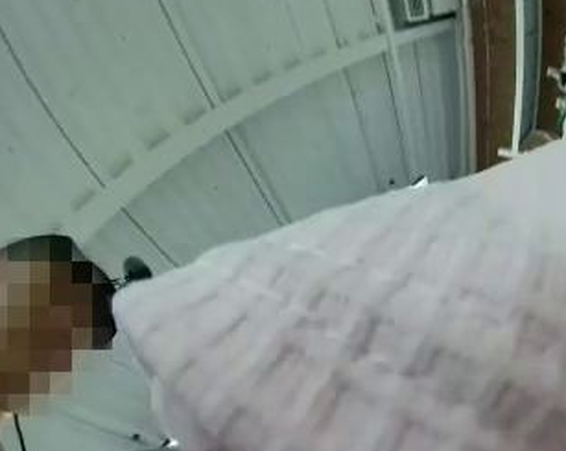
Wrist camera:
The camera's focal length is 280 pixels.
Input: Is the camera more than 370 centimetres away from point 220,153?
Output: nope
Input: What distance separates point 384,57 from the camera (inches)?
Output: I'd estimate 103.8 inches.
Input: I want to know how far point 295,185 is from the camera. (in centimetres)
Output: 255.2 centimetres, roughly.
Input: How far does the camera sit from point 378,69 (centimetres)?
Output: It's 264.8 centimetres away.
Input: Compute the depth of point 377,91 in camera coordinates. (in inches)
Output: It's roughly 107.2 inches from the lens.
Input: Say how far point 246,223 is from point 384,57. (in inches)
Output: Roughly 86.2 inches.
